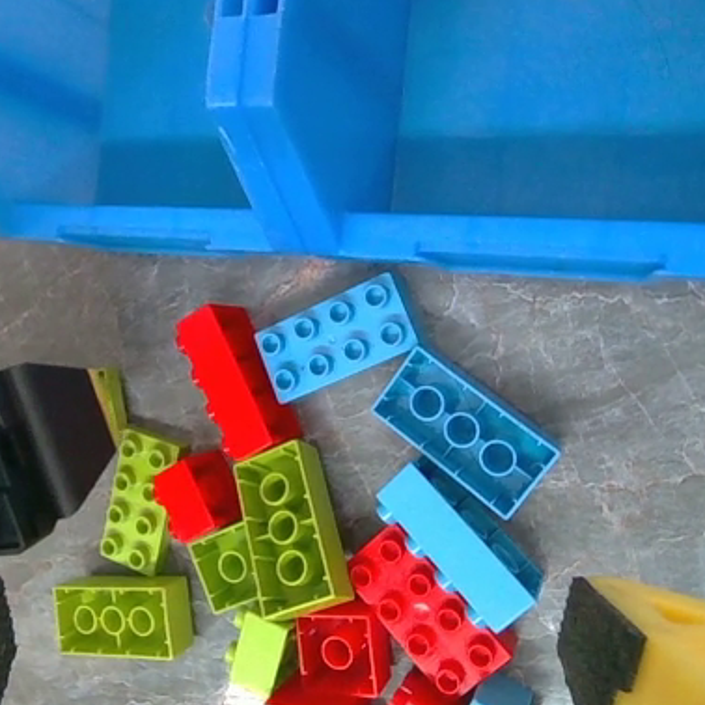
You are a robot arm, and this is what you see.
**If the photo were rotated 180 degrees, which side of the yellow-green brick at column 135, row 541 would the red lego at column 457, row 653 be on, right or left?**
left

**To make the green brick at column 293, row 532 bump the red lego at column 457, row 653 by a sideways shove, should the shove go rightward or leftward, as the camera sees it?**
rightward

**Suppose a coordinate system puts the yellow-green brick at column 135, row 541 at a higher x than the green brick at column 293, row 532. Toward which image side, right or left, does x increase?**
left

**A graduated filter darkens the photo progressively toward its bottom edge. Which of the yellow-green brick at column 135, row 541 or the red lego at column 457, row 653 gets darkened more?**
the red lego

